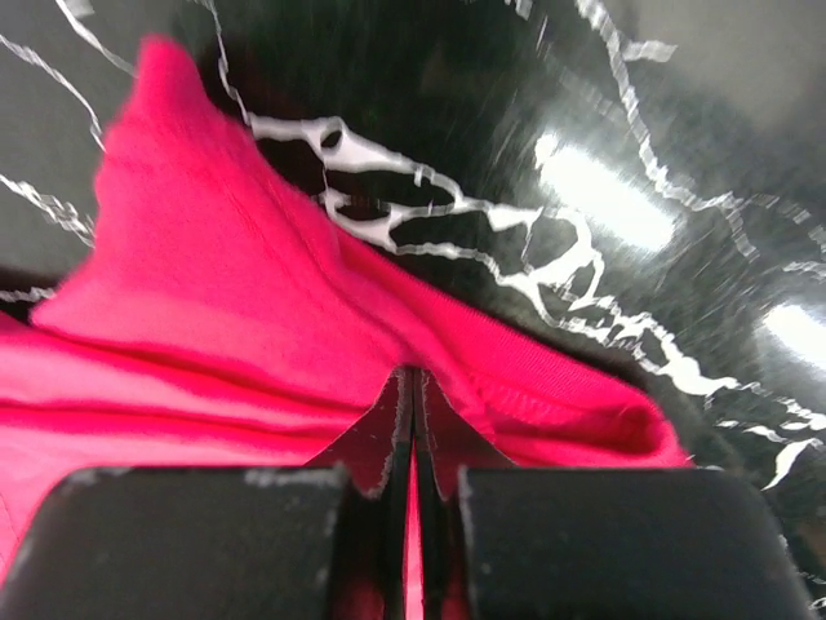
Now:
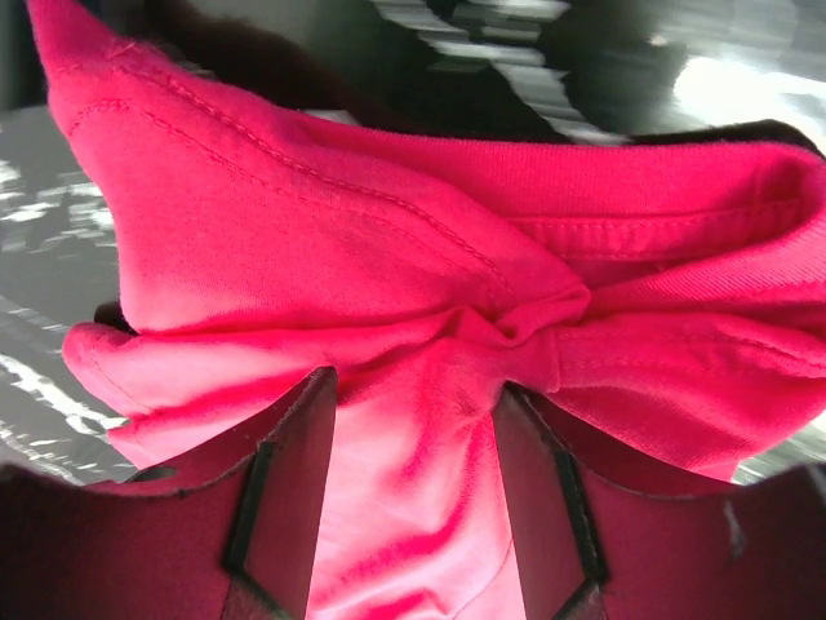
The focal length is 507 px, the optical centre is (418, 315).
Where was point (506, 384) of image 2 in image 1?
moved
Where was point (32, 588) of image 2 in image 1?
on the gripper
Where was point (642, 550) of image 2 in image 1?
on the gripper
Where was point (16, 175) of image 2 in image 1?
out of view
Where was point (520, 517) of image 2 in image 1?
on the gripper
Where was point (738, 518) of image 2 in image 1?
on the gripper
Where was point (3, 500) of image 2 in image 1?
on the gripper
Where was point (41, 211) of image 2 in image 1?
out of view
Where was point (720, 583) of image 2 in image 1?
on the gripper
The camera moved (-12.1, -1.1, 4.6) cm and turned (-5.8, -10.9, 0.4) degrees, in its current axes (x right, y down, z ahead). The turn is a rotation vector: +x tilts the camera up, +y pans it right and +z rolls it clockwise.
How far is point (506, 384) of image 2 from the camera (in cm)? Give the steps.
In image 1: it moved, so can't triangulate
Estimated depth: about 12.9 cm
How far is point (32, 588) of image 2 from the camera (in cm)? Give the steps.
In image 1: it moves with the camera, so can't triangulate
Estimated depth: about 3.8 cm
